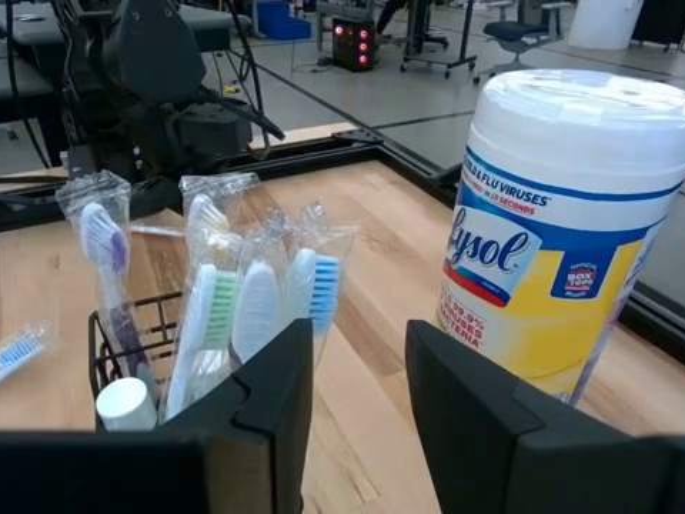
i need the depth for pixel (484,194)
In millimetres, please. It's roughly 249 millimetres from the lens.
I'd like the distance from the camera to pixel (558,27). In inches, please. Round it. Looks like 164 inches.
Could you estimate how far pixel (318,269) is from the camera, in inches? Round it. That's 6 inches.
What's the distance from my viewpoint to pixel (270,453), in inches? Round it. Looks like 2 inches.
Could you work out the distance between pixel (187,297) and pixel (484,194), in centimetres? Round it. roughly 17 centimetres
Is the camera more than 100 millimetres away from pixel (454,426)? No
